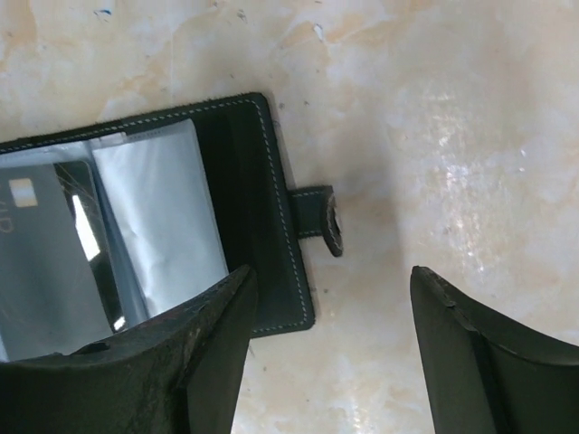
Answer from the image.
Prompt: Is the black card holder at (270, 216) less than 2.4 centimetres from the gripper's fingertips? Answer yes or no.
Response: no

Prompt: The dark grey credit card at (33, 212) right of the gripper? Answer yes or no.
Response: no

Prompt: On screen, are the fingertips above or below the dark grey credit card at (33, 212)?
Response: below

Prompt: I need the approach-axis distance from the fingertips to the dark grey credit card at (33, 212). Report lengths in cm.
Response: about 2.2 centimetres

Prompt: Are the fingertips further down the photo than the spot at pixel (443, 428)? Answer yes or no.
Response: no

